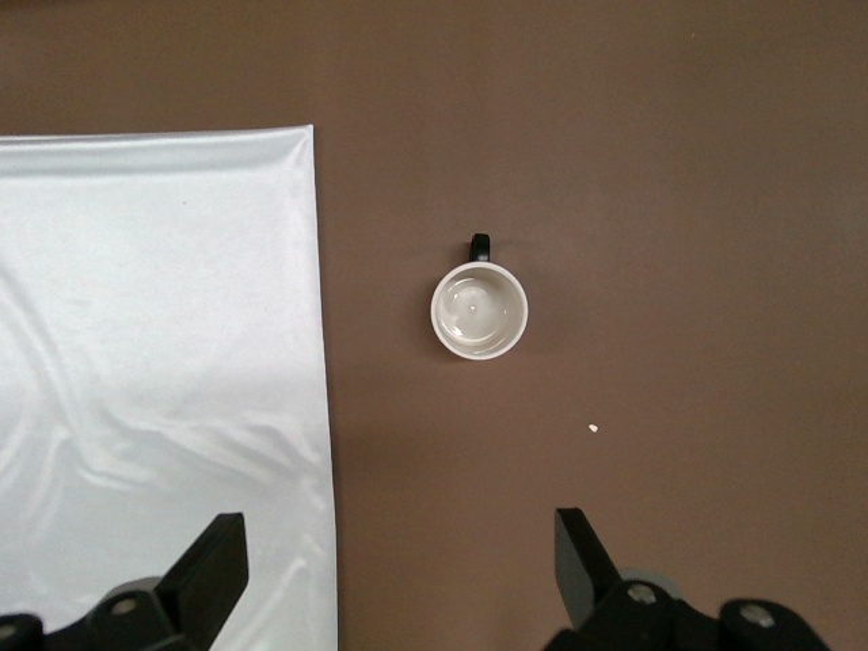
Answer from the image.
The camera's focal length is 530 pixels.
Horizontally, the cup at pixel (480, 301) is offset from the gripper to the right.
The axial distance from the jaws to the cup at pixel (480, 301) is 17.1 in.
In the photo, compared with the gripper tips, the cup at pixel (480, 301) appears higher.
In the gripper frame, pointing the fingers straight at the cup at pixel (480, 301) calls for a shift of 2.5 in to the right and 1.5 in up.
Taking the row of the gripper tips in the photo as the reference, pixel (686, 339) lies above it.
